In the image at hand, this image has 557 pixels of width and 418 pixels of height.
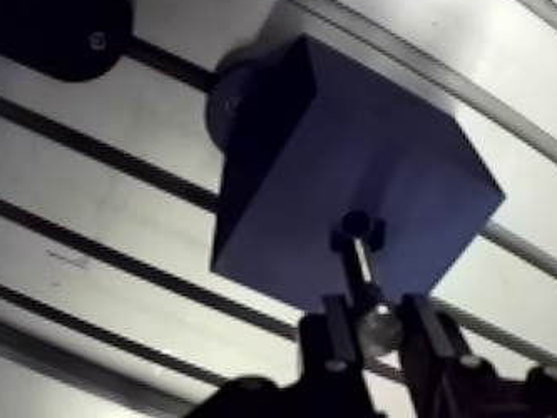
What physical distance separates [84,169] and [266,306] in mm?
112

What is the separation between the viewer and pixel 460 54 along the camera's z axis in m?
0.251

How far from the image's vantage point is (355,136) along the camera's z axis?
195mm

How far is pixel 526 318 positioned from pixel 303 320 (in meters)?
0.201

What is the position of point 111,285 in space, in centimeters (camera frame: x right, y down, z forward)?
(-8.2, 3.7, 30.8)

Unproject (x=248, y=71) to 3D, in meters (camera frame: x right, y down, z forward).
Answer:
(-0.012, -0.054, 0.246)

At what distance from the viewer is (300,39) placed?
24.4 cm

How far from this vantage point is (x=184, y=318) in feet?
1.047

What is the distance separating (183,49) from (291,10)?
0.046 m

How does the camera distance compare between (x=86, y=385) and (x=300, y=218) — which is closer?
(x=300, y=218)

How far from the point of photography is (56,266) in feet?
0.990

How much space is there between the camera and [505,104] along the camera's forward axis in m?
0.262

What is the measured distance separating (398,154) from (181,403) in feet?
0.719

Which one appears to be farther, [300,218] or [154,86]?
[154,86]

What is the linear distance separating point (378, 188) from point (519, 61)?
0.333ft

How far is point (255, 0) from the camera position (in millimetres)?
240

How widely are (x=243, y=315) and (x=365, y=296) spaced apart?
15.6 centimetres

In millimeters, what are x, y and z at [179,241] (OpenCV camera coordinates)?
(-46, 15, 296)

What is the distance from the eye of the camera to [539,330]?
12.88 inches

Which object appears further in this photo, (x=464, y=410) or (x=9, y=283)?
(x=9, y=283)

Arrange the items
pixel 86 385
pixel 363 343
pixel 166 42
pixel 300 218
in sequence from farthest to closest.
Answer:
pixel 86 385
pixel 166 42
pixel 300 218
pixel 363 343

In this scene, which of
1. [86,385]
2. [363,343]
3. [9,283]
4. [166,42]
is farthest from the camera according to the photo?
[86,385]

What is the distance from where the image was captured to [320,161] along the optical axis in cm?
19.8
